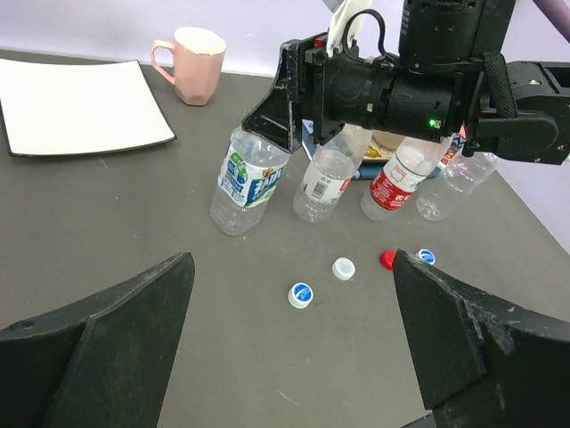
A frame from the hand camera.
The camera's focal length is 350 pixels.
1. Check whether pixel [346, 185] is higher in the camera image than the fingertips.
Yes.
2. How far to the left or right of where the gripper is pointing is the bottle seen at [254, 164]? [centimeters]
Roughly 4 cm left.
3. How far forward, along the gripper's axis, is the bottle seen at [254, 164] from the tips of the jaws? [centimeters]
21 cm in the pointing direction.
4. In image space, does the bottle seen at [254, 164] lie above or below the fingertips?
The bottle seen at [254, 164] appears above the fingertips in the frame.
